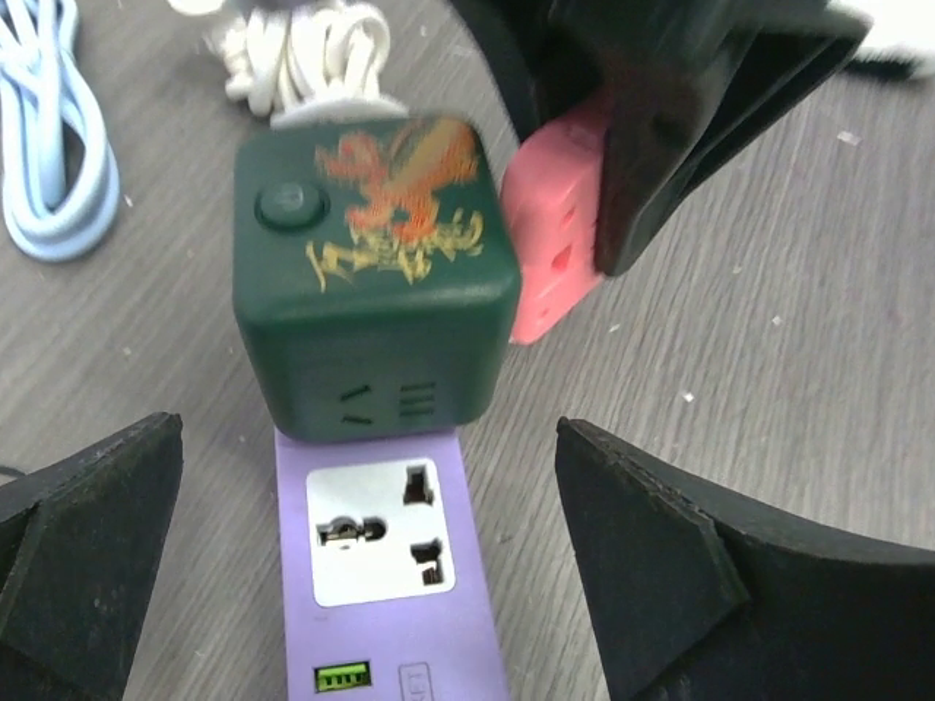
1. In top-left-origin pixel coordinates, would checking whether the y of the dark green socket cube near (377, 278) exceeds the y of the purple adapter return true?
[A] yes [B] no
[B]
2. In standard pixel coordinates, does the purple adapter have a smaller x-coordinate than the pink plug?
[A] yes [B] no
[A]
3. Which side of the pink plug would I tap, right or left as seen in the image, to move it farther from the dark green socket cube near (377, 278)?
[A] right [B] left
[B]
